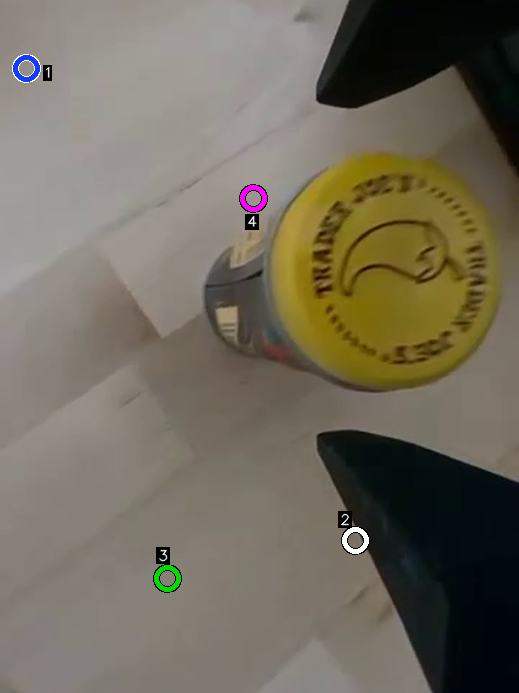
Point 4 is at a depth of 19.3 centimeters.
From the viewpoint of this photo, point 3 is 19.4 centimeters away.
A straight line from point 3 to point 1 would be 20.5 centimeters long.
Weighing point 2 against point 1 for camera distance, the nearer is point 1.
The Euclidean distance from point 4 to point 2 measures 15.7 centimeters.
